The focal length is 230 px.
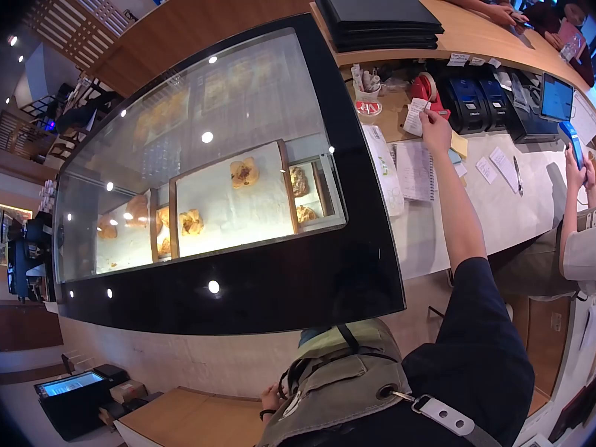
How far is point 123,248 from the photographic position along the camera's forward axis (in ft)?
2.09

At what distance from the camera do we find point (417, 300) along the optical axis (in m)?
1.25

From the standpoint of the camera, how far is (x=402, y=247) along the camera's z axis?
539 mm

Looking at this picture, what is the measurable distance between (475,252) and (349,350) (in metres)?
0.34

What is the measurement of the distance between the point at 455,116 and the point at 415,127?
0.15m

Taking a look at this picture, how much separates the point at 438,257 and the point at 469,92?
1.689 ft

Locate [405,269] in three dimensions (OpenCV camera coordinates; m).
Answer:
(0.276, 0.118, 0.537)

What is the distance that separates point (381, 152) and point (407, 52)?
0.31m

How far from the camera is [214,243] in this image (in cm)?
54.7

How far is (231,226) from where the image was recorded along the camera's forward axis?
21.59 inches

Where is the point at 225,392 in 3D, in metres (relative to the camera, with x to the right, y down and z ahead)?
(-0.612, 1.379, 1.438)

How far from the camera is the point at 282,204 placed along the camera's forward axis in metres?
0.53

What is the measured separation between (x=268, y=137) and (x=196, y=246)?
4.382 ft

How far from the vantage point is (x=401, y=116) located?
1.929 feet

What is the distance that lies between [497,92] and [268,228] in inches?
33.62

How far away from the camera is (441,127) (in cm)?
43.7

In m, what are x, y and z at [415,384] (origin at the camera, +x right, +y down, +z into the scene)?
(0.131, 0.182, 0.186)

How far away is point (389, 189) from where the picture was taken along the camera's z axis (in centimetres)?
46.5
